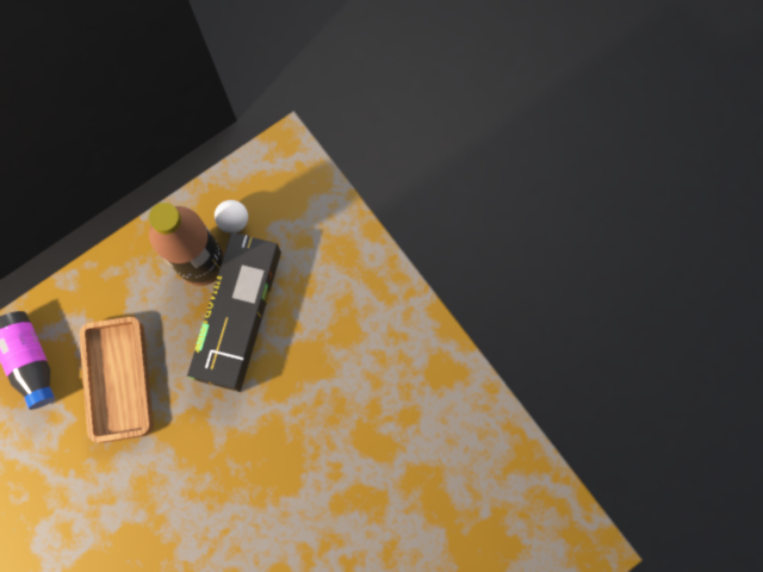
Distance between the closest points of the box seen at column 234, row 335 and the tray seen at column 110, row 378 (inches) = 2.1
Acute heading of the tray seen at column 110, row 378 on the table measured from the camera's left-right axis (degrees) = 81
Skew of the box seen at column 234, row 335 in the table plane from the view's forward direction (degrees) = 15
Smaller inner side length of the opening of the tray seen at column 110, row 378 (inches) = 2.3
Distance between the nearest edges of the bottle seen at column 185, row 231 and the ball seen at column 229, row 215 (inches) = 0.6
